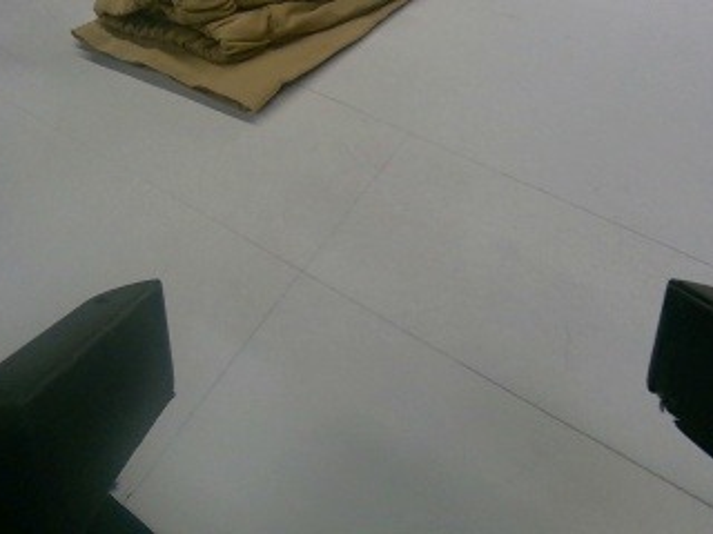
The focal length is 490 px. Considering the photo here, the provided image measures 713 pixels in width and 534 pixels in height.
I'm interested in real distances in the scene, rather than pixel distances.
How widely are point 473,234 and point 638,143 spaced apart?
0.331 feet

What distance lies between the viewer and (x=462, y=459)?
6.81 inches

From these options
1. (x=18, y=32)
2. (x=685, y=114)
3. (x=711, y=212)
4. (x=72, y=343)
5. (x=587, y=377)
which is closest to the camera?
(x=72, y=343)

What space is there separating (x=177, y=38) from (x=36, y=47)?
0.100 m

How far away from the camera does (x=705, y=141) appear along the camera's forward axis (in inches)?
9.23

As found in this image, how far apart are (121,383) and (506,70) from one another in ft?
0.840

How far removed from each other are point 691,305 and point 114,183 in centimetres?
24.4

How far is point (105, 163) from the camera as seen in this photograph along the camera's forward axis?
0.248m

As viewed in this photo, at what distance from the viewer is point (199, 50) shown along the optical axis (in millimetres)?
263

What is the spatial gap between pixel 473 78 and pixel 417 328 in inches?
5.82

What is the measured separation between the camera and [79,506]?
0.220 ft

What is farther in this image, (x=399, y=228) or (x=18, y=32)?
(x=18, y=32)

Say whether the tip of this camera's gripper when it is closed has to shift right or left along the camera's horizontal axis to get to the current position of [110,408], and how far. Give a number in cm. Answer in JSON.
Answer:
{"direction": "left", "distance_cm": 4.8}

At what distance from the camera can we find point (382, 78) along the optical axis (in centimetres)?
26.5

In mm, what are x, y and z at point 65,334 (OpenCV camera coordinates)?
(-43, 10, 72)

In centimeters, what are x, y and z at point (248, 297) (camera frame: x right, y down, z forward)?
(-4.6, 1.3, 20.8)

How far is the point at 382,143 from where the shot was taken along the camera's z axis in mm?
244

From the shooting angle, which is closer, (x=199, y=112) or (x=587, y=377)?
(x=587, y=377)

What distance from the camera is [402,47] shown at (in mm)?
276

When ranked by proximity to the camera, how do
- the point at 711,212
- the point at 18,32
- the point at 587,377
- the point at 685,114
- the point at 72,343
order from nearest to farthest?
the point at 72,343 → the point at 587,377 → the point at 711,212 → the point at 685,114 → the point at 18,32

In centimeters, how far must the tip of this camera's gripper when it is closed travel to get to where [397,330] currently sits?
8.8

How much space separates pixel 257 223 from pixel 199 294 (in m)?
0.042

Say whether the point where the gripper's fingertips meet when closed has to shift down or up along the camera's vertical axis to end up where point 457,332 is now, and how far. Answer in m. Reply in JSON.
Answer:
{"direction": "down", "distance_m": 0.020}

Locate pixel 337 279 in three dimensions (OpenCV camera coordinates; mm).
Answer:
(-8, 5, 210)

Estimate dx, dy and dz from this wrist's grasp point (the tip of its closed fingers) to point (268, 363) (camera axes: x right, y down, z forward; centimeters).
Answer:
(-4.6, 3.2, 8.2)

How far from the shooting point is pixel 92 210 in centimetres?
23.5

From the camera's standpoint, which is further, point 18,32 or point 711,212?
point 18,32
